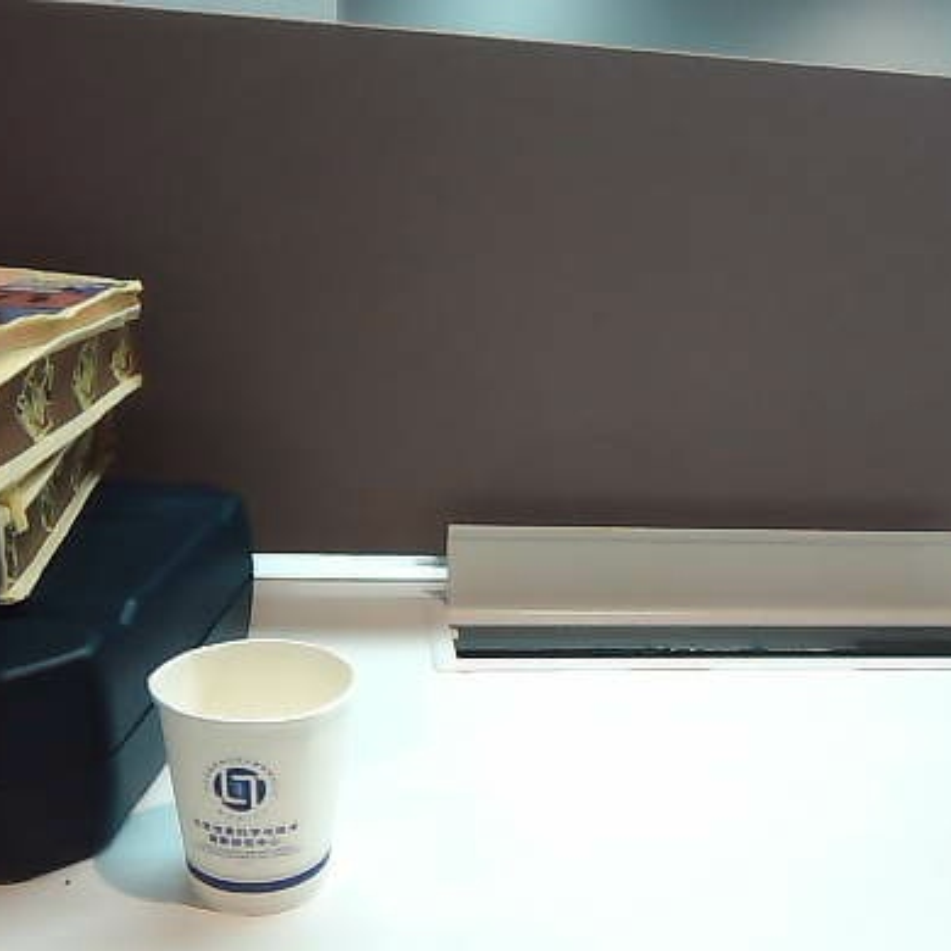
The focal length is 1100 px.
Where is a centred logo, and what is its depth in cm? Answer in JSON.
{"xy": [240, 786], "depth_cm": 39.0}
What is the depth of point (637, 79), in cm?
66.5
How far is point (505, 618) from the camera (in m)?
0.715
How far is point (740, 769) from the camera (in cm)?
54.3
